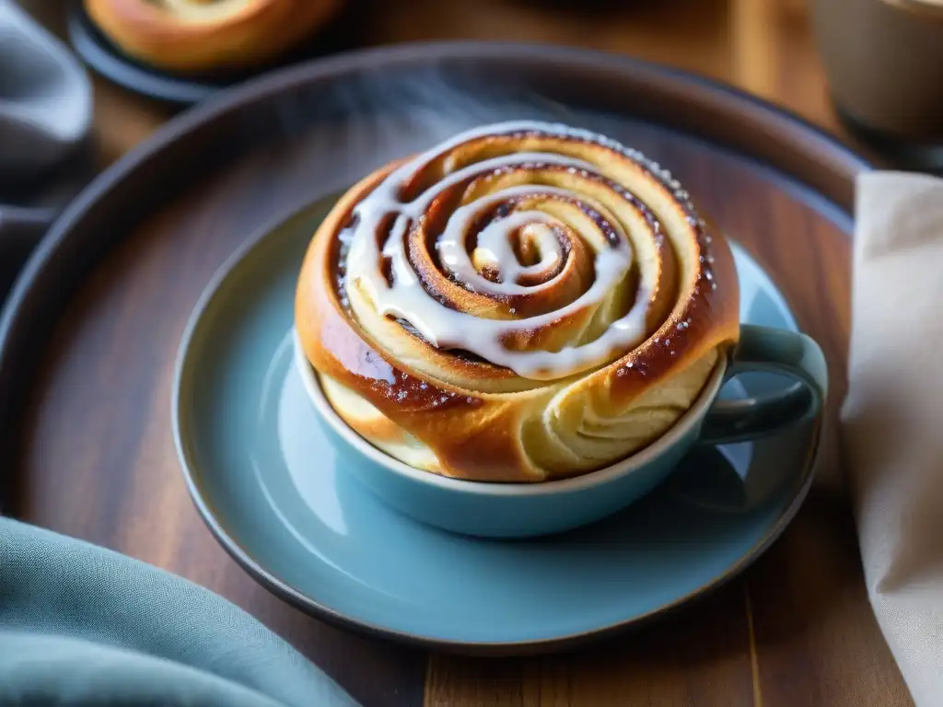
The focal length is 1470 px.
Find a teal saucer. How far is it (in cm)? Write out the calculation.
Location: (427, 565)
Opposite edges: (178, 434), (757, 556)
Span in pixels = sqrt((757 - 178)**2 + (556 - 434)**2) = 592 px
Real span ~ 14.9 cm
Depth = focal length * real span / span in pixels = 1470 * 14.9 / 592 = 37.0 cm
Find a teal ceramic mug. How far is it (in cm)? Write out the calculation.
Location: (600, 482)
Opposite edges: (382, 498), (823, 396)
Span in pixels = sqrt((823 - 382)**2 + (498 - 396)**2) = 453 px
Real span ~ 11.0 cm
Depth = focal length * real span / span in pixels = 1470 * 11.0 / 453 = 35.7 cm
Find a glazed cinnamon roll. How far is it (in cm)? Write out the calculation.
Location: (514, 303)
Opposite edges: (296, 321), (737, 287)
Span in pixels = sqrt((737 - 296)**2 + (321 - 287)**2) = 442 px
Real span ~ 10.7 cm
Depth = focal length * real span / span in pixels = 1470 * 10.7 / 442 = 35.6 cm
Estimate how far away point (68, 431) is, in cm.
40.4
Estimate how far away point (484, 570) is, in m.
0.36
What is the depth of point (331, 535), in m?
0.37
